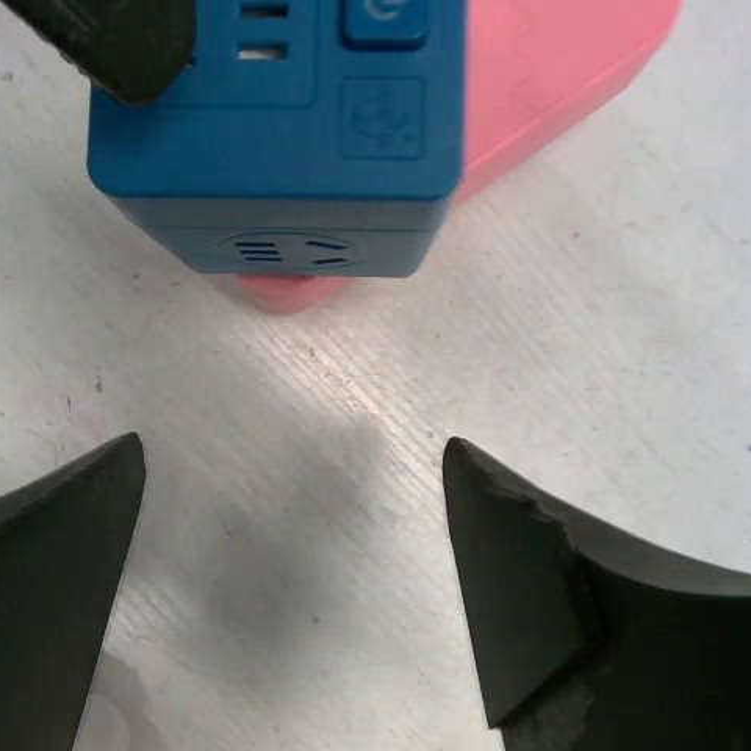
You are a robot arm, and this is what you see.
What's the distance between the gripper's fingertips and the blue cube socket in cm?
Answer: 7.8 cm
